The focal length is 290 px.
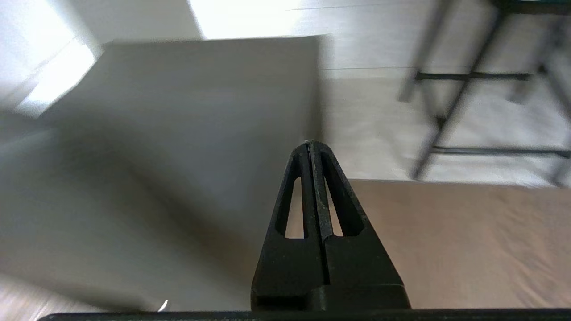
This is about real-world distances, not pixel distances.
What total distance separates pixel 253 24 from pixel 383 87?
88.5 cm

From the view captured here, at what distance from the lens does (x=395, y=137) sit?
41.20 inches

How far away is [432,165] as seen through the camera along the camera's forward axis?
37.76 inches

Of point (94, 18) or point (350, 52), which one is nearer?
point (94, 18)

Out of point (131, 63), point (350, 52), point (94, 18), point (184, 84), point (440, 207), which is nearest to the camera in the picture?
point (184, 84)

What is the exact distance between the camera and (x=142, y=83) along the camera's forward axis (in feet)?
1.35

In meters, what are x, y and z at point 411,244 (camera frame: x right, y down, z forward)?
(0.355, 0.232, 0.818)

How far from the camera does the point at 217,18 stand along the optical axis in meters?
1.75

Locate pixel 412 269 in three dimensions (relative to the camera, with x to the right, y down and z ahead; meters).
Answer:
(0.343, 0.291, 0.777)

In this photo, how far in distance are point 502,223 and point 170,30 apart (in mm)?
1215

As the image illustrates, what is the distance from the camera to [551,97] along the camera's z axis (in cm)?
106.7

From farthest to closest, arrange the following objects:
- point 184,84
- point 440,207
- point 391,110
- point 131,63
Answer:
1. point 391,110
2. point 440,207
3. point 131,63
4. point 184,84

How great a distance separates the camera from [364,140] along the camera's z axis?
1.06m

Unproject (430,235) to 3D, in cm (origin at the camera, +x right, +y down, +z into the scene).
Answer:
(41.5, 20.9, 82.4)

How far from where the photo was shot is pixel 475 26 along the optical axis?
1.39 metres

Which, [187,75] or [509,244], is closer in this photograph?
[187,75]

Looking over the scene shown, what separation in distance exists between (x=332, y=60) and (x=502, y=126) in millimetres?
747

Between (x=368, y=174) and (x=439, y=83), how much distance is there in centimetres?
56.2

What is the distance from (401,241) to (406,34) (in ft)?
3.54

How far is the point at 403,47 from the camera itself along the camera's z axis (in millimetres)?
1362

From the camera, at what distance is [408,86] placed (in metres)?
1.20

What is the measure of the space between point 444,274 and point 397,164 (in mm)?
366

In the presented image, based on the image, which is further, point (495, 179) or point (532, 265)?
point (495, 179)
